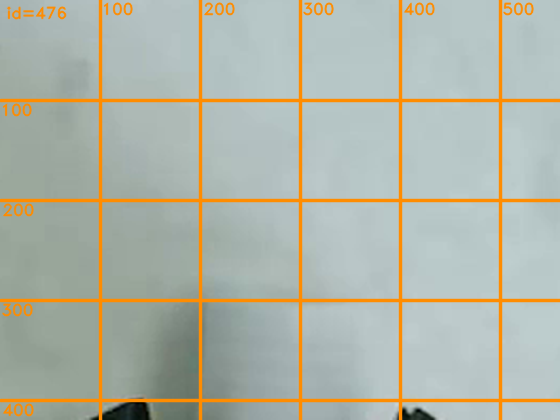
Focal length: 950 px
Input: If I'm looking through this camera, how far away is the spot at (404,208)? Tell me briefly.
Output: The camera is 15.5 cm from the spot at (404,208).
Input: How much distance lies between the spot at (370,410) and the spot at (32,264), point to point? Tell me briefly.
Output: 6.0 cm or so.
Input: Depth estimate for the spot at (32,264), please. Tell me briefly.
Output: It's 15.1 cm away.
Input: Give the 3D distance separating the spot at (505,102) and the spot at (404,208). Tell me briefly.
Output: Estimated: 2.3 cm.
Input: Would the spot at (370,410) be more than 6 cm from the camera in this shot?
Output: yes
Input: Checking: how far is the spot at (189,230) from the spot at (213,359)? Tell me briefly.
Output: Somewhere around 2.7 cm.
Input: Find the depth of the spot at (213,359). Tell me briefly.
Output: 13.3 cm or so.
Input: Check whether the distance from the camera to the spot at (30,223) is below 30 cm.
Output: yes
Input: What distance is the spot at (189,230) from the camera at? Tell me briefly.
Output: Somewhere near 15.2 cm.
